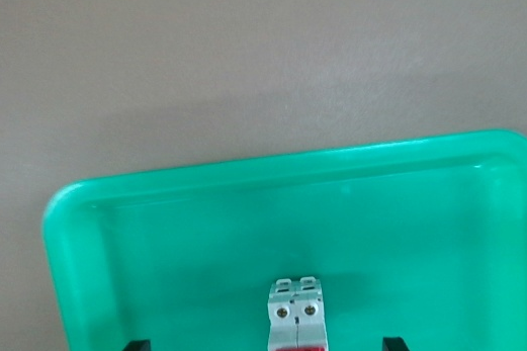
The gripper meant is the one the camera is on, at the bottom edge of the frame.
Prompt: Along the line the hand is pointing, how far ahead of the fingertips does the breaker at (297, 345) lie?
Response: 0.060 m

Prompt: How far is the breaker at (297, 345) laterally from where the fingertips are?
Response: 0.014 m right

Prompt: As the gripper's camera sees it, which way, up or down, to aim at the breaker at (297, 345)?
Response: Down

